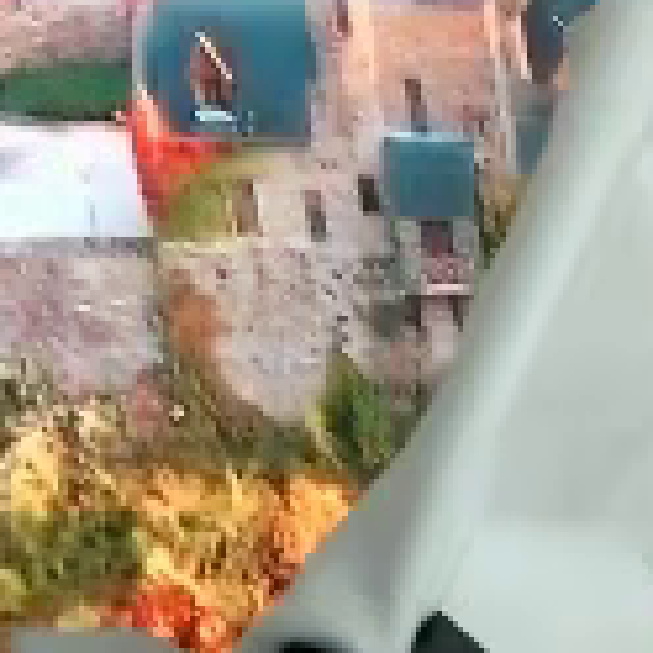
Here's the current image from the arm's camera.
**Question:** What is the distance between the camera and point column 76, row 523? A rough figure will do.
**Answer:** Estimated at 37cm.

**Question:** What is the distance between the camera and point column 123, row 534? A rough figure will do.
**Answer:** Estimated at 37cm.

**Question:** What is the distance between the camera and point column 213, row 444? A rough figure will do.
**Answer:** Estimated at 38cm.

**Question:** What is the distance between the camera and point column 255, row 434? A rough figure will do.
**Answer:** Estimated at 39cm.

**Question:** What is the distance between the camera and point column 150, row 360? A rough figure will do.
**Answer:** Estimated at 38cm.

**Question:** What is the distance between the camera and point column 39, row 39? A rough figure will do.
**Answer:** Estimated at 38cm.

